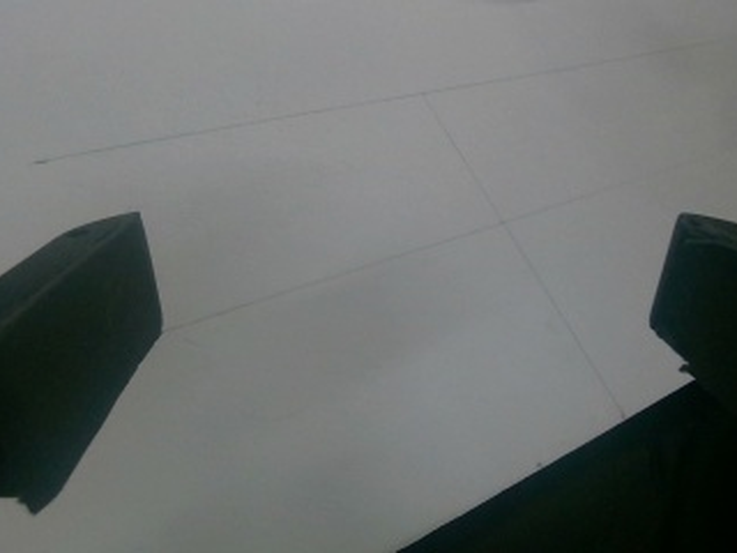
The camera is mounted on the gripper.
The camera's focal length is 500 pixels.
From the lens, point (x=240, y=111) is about 0.252 m away.
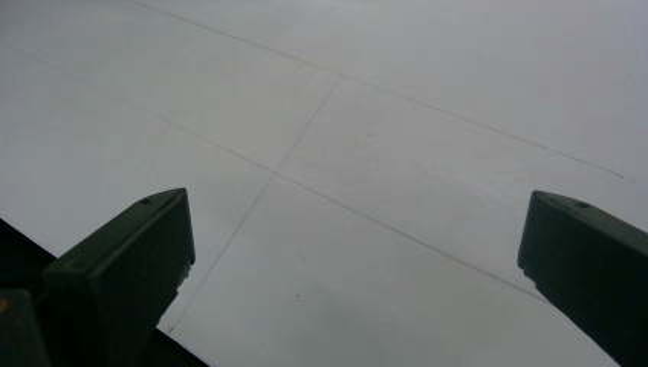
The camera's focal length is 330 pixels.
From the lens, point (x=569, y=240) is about 0.077 m away.
